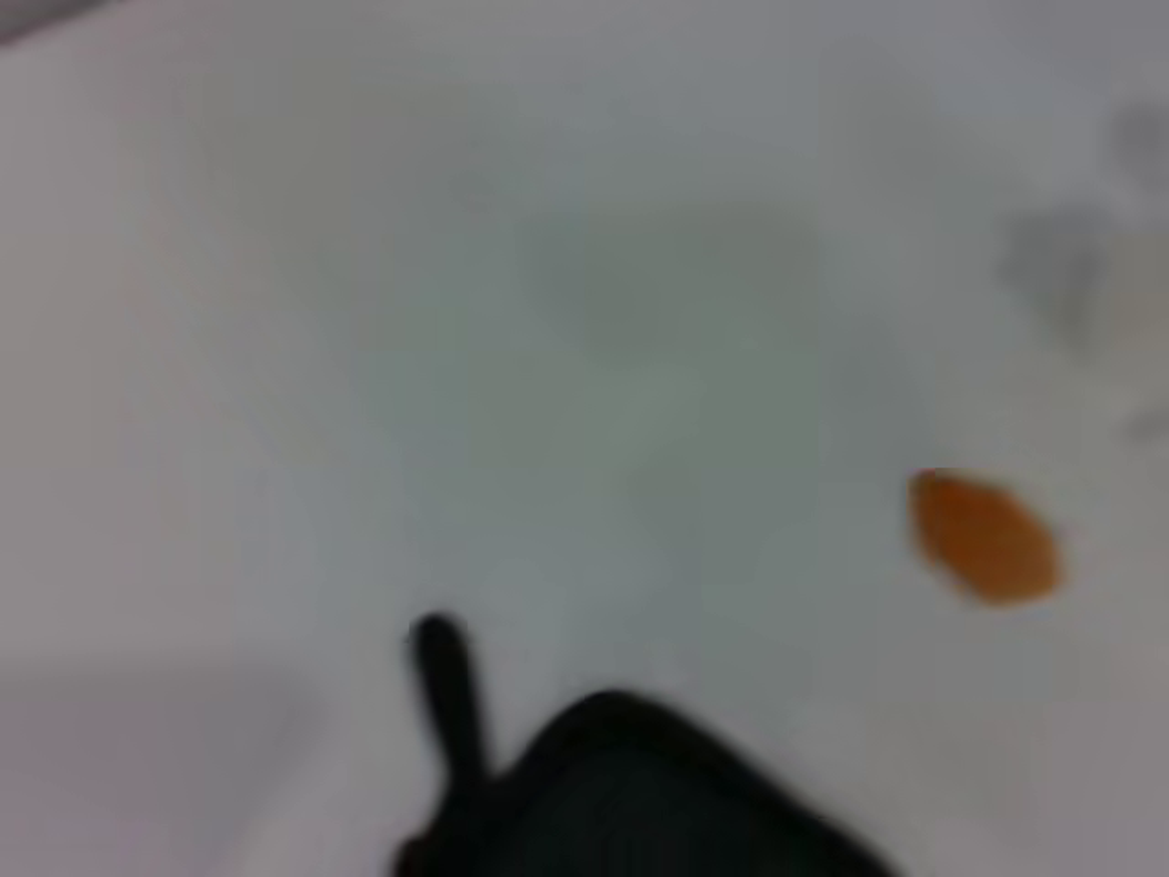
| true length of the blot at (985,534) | 5.8 cm |
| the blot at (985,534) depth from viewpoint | 37.3 cm |
